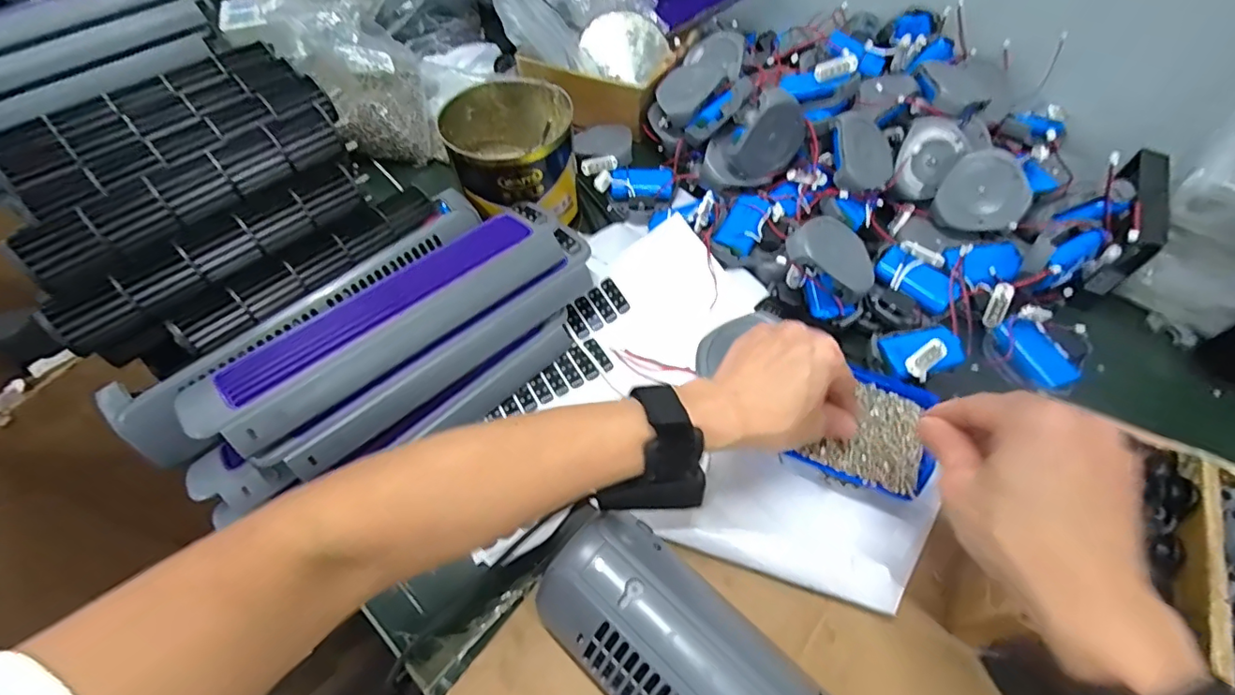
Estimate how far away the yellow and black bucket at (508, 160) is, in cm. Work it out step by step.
Edges: (502, 78), (501, 212)
Actual span ≈ 12.9 cm
Span in the image = √((502 - 501)² + (212 - 78)²) = 134 px
Focal length ≈ 540 px
Distance from the camera = focal length · actual span / span in the image = 540 · 12.9 / 134 = 52.0 cm
